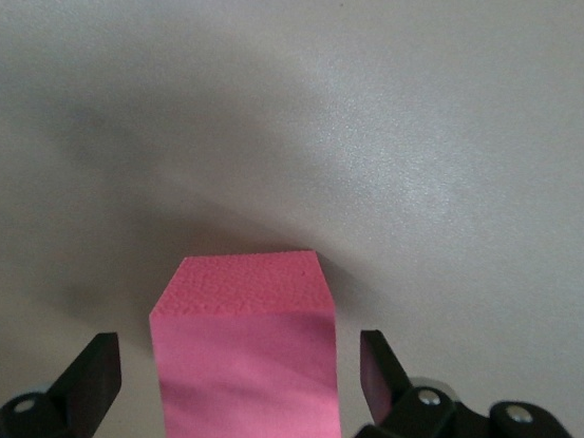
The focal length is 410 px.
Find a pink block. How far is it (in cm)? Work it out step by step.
Position in the image: (242, 325)
Edge pixels: (155, 352), (335, 344)
Span in the image = √((335 − 155)² + (352 − 344)²) = 180 px
Real span ≈ 5.6 cm
Depth = focal length × real span / span in the image = 410 × 5.6 / 180 = 12.8 cm
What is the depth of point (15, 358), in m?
0.193
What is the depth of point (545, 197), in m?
0.176
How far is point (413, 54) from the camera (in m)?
0.168
